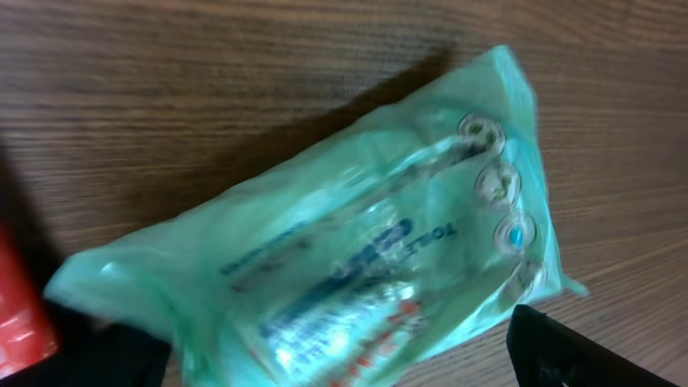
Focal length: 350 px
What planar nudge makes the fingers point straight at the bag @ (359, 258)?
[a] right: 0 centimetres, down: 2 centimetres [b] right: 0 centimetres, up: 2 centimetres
b
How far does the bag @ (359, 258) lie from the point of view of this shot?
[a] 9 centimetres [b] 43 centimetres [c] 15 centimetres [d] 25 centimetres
a
